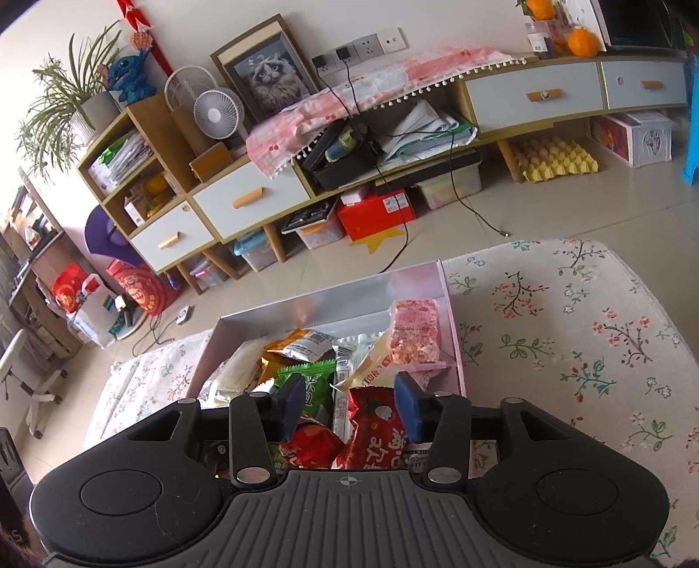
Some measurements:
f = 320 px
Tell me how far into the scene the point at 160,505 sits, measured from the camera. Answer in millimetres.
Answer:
Approx. 42 mm
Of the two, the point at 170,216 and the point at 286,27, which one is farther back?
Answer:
The point at 170,216
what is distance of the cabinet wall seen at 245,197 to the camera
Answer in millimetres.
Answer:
Approx. 964 mm
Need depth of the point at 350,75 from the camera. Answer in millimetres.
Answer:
Approx. 914 mm
